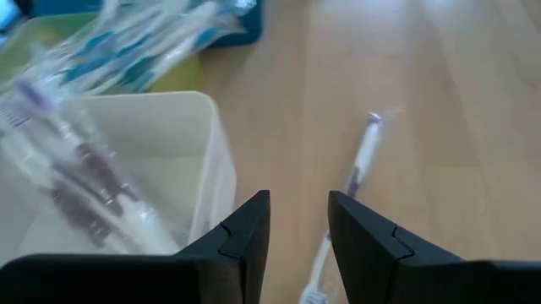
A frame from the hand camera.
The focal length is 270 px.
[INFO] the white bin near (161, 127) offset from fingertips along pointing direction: 0.11 m
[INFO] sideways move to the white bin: 0.10 m to the left
